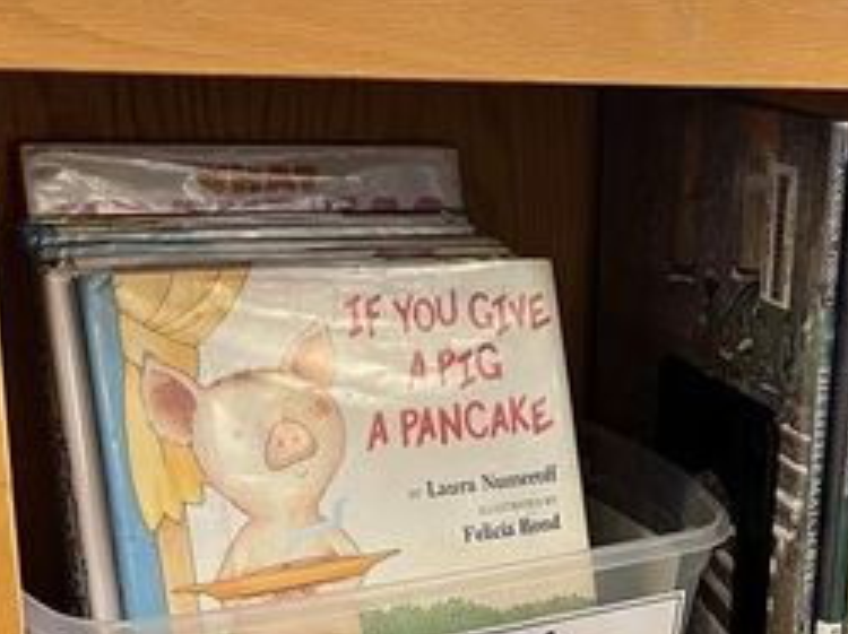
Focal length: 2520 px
depth at the picture book cover with pig at pixel (337, 442): 1.108 meters
the point at (639, 177) vs the point at (140, 398) closest: The point at (140, 398)
distance between the point at (140, 398) and the picture book cover with pig at pixel (337, 442): 0.090 meters
